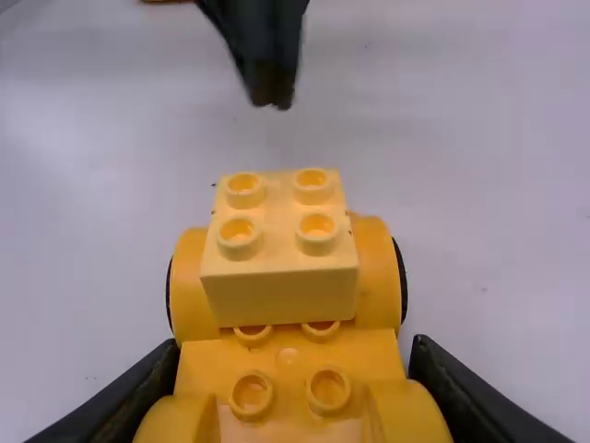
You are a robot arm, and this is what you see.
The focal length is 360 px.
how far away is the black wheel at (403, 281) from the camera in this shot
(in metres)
0.094
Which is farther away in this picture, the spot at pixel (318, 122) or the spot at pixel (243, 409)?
spot at pixel (318, 122)
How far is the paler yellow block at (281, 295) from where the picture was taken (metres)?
0.074
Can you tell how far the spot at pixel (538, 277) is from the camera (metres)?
0.116
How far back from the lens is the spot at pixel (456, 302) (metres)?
0.112
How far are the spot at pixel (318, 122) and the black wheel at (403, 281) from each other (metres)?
0.111
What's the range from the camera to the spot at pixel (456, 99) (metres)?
0.189
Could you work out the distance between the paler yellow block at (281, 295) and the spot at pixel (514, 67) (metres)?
0.214
